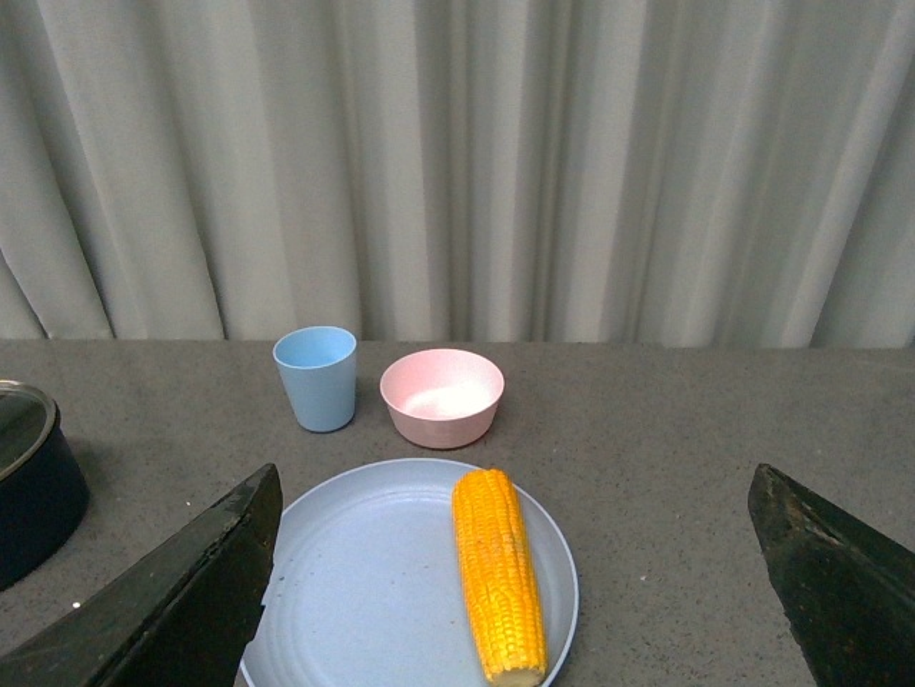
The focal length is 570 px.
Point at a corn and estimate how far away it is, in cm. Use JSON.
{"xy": [493, 551], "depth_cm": 36.6}
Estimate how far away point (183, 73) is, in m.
0.576
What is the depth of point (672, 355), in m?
0.673
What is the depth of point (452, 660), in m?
0.349
